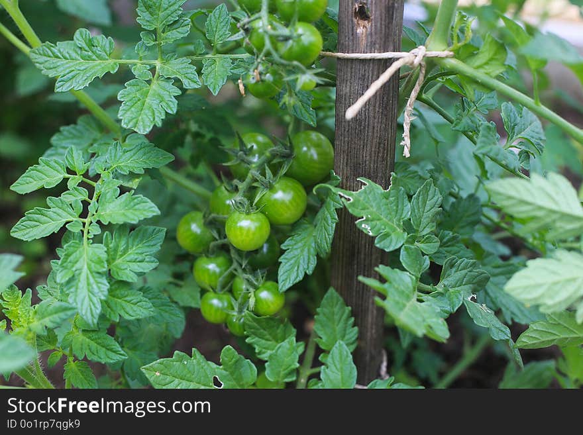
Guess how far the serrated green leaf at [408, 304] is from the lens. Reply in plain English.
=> The distance between the lens and the serrated green leaf at [408, 304] is 15.1 inches.
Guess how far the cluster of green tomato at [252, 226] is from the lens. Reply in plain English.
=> The distance between the lens and the cluster of green tomato at [252, 226] is 16.9 inches.
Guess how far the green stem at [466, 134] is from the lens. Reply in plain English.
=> The distance between the lens and the green stem at [466, 134] is 17.5 inches.
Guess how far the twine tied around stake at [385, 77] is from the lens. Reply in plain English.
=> The distance between the lens and the twine tied around stake at [385, 77] is 15.9 inches.
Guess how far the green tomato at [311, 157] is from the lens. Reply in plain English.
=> The distance between the lens and the green tomato at [311, 157] is 18.1 inches.
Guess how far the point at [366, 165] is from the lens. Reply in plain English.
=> The distance between the lens and the point at [366, 165] is 17.7 inches.
